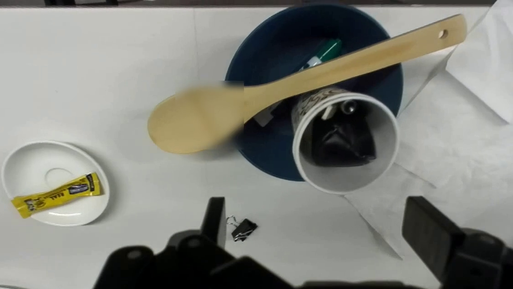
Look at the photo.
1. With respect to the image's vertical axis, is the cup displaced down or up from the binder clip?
Up.
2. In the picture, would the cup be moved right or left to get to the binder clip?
Left.
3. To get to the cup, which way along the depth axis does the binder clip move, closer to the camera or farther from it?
Closer.
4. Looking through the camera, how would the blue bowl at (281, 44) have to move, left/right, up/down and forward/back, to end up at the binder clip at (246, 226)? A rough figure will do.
Left by 4 cm / down by 22 cm / forward by 10 cm.
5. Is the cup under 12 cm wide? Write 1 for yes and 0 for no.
1
